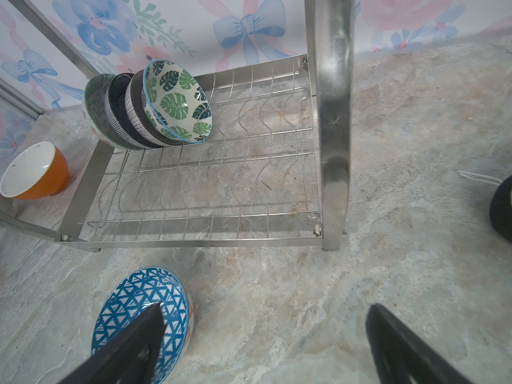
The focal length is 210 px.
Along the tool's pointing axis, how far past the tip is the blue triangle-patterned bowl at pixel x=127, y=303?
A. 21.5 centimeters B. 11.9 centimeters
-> B. 11.9 centimeters
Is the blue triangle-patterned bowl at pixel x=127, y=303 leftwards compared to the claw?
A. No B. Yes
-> B. Yes
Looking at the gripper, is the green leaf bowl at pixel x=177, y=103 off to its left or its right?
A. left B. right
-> A. left
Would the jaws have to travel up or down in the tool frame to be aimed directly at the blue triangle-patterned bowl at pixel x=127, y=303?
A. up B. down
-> B. down
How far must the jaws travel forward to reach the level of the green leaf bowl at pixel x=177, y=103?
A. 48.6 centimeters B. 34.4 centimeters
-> B. 34.4 centimeters
